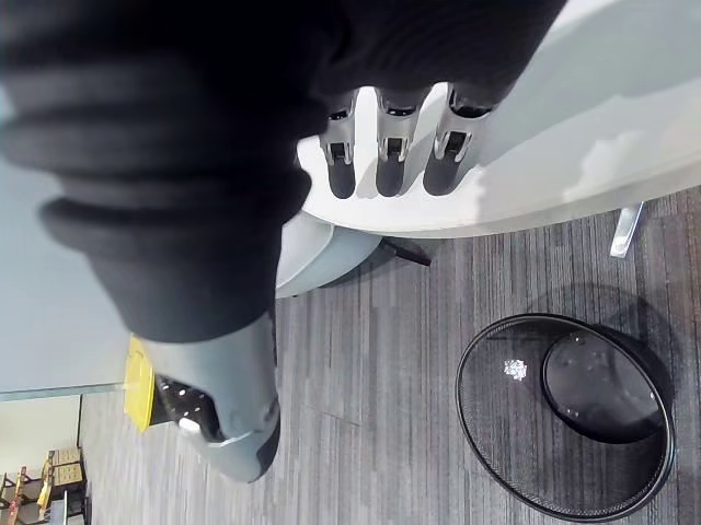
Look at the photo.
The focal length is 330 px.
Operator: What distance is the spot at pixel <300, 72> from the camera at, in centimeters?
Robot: 4.9 centimeters.
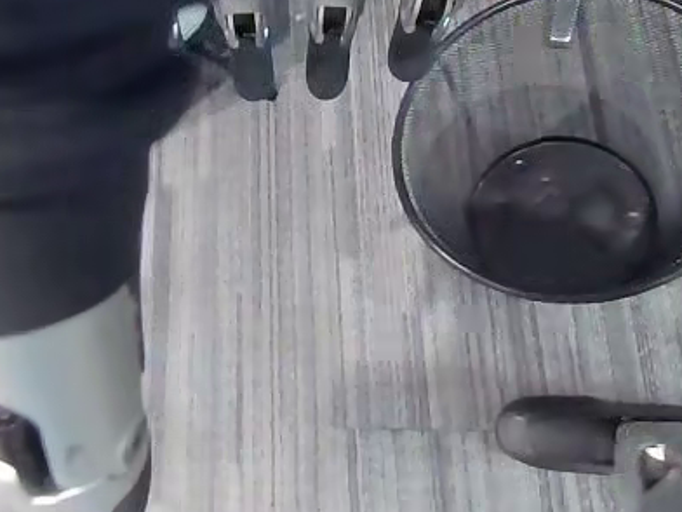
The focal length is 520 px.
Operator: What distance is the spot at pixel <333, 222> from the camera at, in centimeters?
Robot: 69.1 centimeters.
